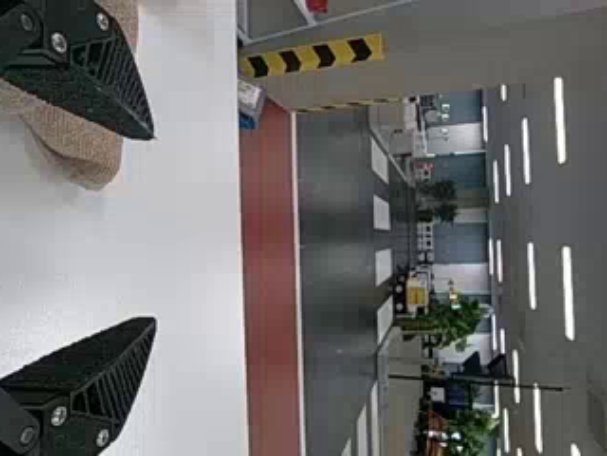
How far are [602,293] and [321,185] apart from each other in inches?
130.58

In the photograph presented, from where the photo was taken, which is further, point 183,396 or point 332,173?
point 332,173

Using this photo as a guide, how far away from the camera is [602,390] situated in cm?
446.3

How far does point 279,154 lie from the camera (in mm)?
2878

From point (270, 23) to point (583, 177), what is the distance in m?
4.424

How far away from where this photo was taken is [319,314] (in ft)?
11.983

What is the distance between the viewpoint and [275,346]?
2.675 m

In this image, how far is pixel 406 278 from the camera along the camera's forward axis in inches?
382.39

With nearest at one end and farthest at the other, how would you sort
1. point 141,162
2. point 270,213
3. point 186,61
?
point 141,162 → point 186,61 → point 270,213

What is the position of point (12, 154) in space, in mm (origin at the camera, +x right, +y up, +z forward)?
(-182, 46, 259)

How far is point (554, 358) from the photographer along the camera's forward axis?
6349 mm

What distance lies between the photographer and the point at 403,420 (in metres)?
8.416

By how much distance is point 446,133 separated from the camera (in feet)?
37.297

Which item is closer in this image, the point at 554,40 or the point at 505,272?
the point at 554,40

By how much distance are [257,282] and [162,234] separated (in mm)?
2072

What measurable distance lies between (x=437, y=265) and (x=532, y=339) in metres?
3.859

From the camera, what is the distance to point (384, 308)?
7.483 m

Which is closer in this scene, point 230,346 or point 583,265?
point 230,346

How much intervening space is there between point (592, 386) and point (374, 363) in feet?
9.190

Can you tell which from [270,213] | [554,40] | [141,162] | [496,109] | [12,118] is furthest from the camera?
[496,109]

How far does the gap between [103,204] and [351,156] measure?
508.6 cm

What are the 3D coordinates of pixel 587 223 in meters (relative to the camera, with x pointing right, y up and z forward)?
(3.369, 0.056, 4.790)

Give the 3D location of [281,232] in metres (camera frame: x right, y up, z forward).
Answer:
(-0.150, -0.033, 2.851)
